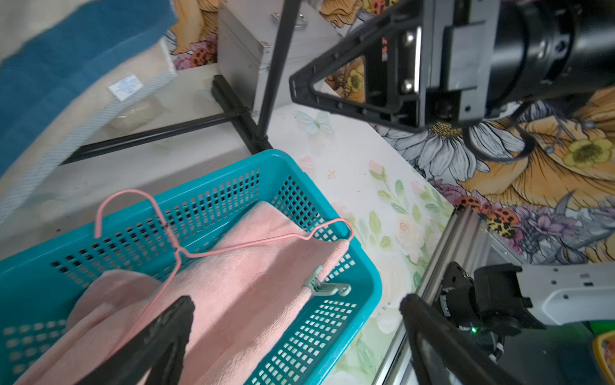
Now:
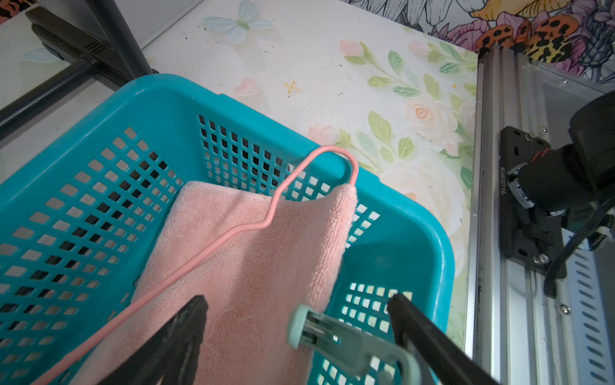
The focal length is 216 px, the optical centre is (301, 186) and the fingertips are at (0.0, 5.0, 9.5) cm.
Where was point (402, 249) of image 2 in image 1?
[359, 287]
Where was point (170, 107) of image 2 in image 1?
[278, 165]
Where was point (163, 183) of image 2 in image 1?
[246, 192]
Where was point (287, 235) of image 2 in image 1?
[305, 253]
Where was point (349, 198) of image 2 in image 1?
[344, 246]
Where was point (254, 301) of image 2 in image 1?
[278, 276]
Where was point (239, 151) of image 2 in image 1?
[299, 200]
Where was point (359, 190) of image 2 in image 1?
[350, 245]
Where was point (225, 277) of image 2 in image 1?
[267, 257]
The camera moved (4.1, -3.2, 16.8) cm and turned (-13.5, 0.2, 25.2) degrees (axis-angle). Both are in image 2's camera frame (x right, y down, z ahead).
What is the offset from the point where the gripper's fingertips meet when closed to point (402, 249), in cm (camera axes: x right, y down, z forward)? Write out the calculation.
In image 1: (359, 287)
Lens distortion: small, but non-square pixels can throw off triangulation
Depth ~ 16.5 cm
Right of the camera ~ 7.8 cm
Down from the camera ~ 4.5 cm
From the fingertips = (right, down, depth) - fingertips = (7.8, 4.5, 16.5) - (0.0, 5.0, 9.5) = (7.8, -0.5, 7.0) cm
Between the fingers? no
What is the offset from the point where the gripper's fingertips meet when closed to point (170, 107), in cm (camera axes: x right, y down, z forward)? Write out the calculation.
In image 1: (278, 165)
Lens distortion: small
With the camera's turn undone = (278, 165) rotated by (13.5, -0.2, -25.2) degrees = (258, 126)
Shift in x = 258 - 170 = 88 px
Pixels from centre = 258 - 301 = -43 px
Depth = (focal length * move right - pixels from centre * move ahead) / shift = (216 * 4.1 - (-43) * 16.8) / 88 = (885.6 - (-722.4)) / 88 = 1608 / 88 = 18.3 cm
Right of the camera ~ -11.1 cm
Down from the camera ~ -6.3 cm
From the fingertips = (right, down, depth) - fingertips = (-11.1, -6.3, 18.3) - (0.0, 5.0, 9.5) = (-11.1, -11.3, 8.8) cm
Between the fingers? no
